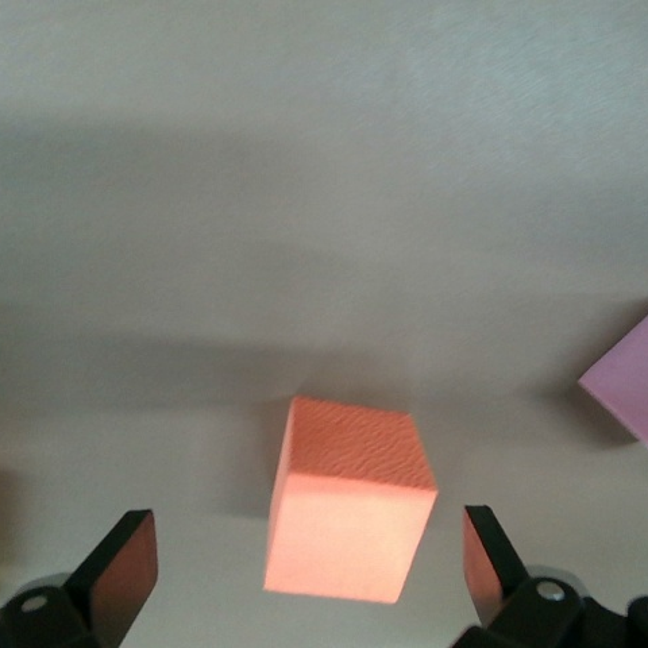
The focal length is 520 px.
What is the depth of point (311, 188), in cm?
21.7
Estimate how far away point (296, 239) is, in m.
0.23
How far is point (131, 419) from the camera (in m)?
0.25
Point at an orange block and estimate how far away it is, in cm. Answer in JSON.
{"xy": [355, 492], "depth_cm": 20.5}
